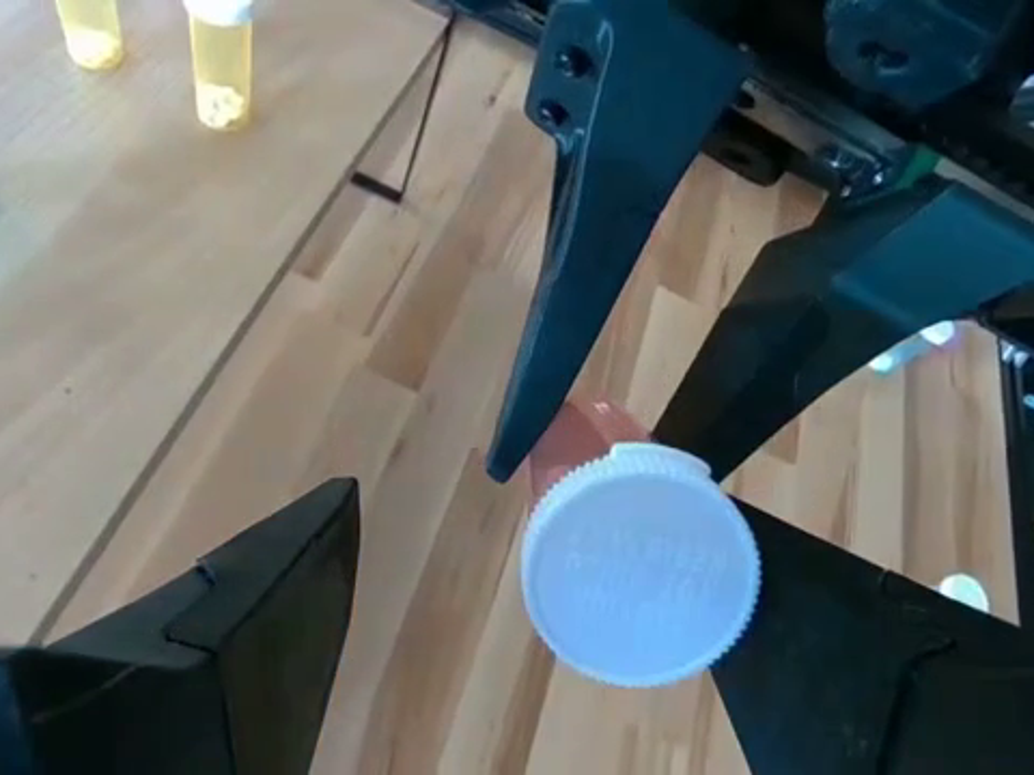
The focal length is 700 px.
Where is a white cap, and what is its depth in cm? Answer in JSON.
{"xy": [640, 550], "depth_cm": 7.4}
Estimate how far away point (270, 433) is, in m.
0.403
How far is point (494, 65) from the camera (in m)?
0.602
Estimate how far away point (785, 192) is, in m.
0.626
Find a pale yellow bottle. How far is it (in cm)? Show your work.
Location: (218, 97)
Opposite edges: (192, 65), (250, 65)
Span in pixels = 250 - 192 = 58 px
Physical span ≈ 2.3 cm
Distance from the camera = focal length · physical span / span in pixels = 700 · 2.3 / 58 = 27.8 cm
